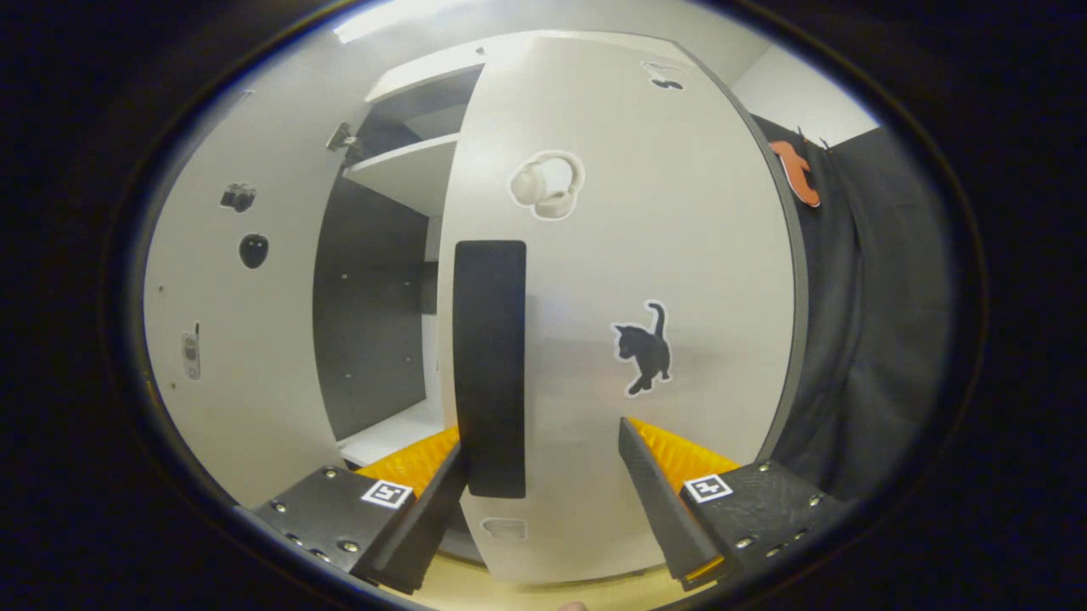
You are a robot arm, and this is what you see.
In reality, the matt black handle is 3.2 centimeters wide.
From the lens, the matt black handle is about 11.9 centimeters away.
